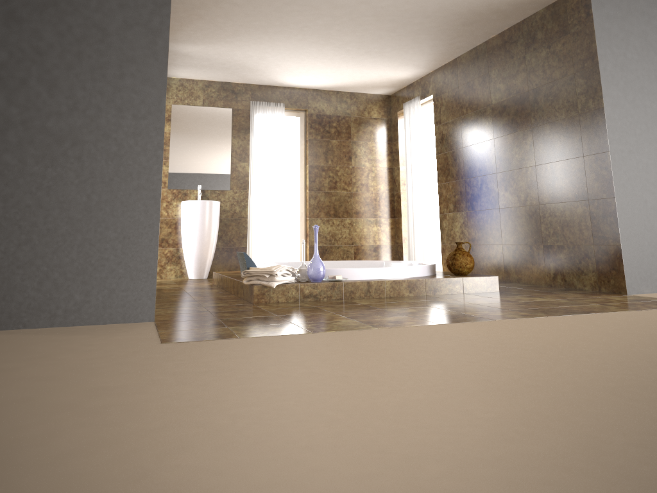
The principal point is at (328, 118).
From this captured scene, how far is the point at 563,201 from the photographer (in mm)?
4757

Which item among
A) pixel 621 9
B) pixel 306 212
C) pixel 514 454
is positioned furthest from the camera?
pixel 306 212

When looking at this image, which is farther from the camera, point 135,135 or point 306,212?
point 306,212

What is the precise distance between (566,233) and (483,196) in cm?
122

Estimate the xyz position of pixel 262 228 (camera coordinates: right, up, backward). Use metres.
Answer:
(-0.84, -1.39, -7.08)

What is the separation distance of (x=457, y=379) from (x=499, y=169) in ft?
13.7

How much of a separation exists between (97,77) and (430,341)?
7.45 feet

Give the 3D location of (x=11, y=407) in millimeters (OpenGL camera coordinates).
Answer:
(-832, -757, -1457)

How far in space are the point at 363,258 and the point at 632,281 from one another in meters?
3.87

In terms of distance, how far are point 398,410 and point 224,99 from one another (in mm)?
6203

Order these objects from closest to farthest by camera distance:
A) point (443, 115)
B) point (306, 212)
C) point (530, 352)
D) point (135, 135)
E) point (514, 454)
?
point (514, 454), point (530, 352), point (135, 135), point (443, 115), point (306, 212)

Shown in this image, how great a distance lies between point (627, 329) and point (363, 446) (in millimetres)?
1943

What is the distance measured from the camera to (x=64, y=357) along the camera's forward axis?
210 cm

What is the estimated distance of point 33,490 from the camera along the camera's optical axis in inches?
37.9

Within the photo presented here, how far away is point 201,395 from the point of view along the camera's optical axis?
1.55 m

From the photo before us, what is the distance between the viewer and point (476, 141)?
603 cm

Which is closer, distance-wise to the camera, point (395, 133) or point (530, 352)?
point (530, 352)

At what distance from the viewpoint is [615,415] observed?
1.33 m

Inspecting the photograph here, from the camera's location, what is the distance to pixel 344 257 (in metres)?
7.41

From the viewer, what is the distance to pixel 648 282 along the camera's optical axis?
4.19m

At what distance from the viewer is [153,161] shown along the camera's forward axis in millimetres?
3183

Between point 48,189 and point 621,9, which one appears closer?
point 48,189

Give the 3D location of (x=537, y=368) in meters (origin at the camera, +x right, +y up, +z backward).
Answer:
(0.68, -0.82, -1.81)
